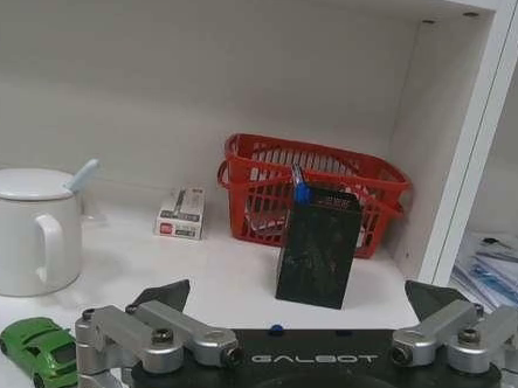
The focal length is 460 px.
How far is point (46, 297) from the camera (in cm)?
39.9
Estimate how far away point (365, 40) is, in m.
0.68
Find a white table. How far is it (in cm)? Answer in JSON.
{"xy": [201, 279], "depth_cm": 47.7}
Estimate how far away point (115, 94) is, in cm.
68.5
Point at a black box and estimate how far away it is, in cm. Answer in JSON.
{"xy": [318, 250], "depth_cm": 45.1}
